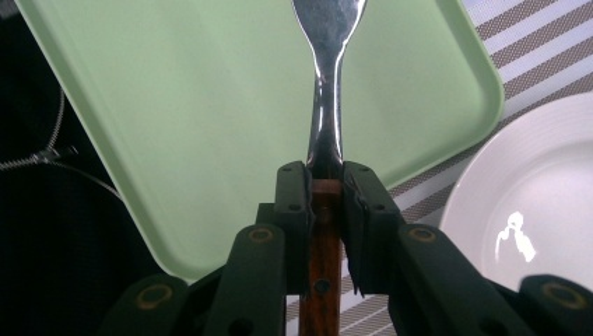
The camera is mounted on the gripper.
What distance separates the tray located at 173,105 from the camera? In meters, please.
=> 0.222 m
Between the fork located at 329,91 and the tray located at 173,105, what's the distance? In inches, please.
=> 6.4 in
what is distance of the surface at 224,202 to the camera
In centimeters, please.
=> 22.3 cm
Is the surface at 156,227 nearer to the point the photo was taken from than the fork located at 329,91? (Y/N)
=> N
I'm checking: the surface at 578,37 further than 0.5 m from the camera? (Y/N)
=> N
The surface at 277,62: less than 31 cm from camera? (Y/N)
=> Y
